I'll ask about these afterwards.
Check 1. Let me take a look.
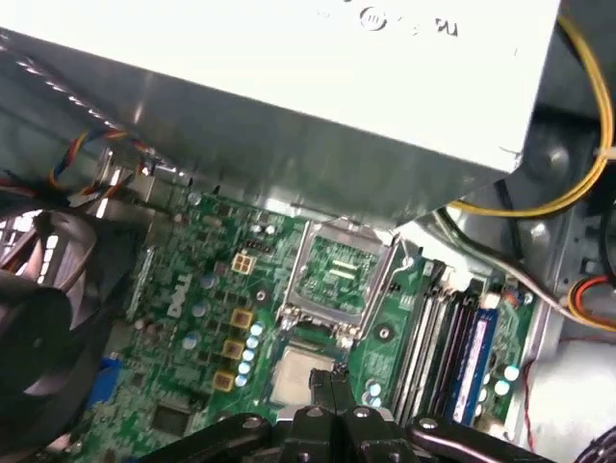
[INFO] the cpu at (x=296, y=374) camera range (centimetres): 21.3
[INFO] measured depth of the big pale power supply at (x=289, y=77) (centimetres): 8.8
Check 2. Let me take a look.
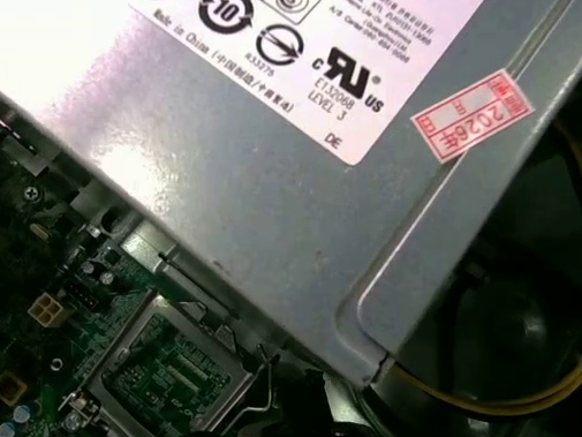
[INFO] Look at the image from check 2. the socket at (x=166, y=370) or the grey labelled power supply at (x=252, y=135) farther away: socket
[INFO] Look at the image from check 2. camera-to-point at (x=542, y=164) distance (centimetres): 15.9
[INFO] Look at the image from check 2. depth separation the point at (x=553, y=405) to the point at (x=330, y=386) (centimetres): 6.0
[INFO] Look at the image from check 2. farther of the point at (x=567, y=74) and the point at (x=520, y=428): point at (x=520, y=428)
